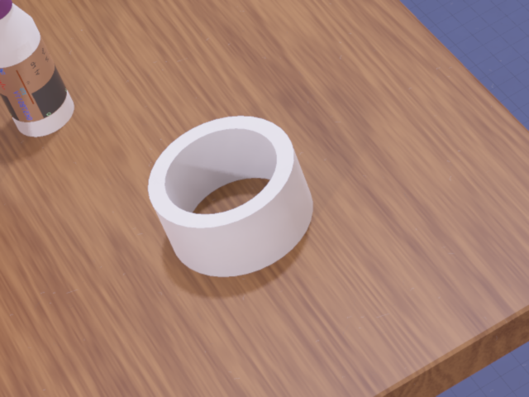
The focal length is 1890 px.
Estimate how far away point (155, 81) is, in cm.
137.5
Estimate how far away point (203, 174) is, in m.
1.267
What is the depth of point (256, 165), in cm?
126.6
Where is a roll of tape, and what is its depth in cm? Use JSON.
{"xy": [220, 165], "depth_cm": 126.8}
